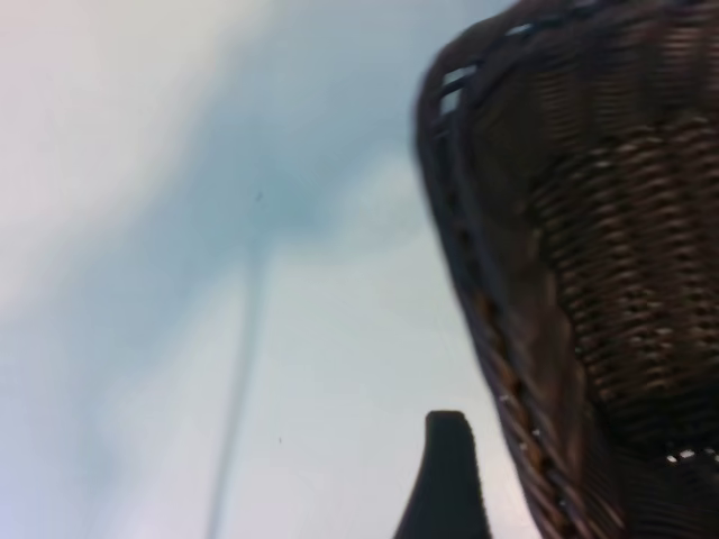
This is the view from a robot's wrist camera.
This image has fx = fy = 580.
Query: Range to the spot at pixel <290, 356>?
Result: about 27.3 cm
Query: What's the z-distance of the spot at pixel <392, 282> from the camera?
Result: about 26.0 cm
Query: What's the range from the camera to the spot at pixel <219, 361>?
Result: about 28.0 cm
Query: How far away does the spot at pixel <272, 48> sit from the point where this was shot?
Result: about 26.0 cm
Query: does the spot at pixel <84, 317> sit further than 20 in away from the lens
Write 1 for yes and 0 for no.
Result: 0
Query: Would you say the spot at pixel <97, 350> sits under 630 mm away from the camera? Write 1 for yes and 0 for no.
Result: 1
